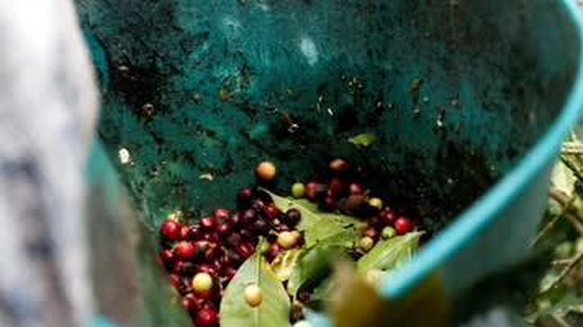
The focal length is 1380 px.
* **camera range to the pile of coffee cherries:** 104.2 cm.
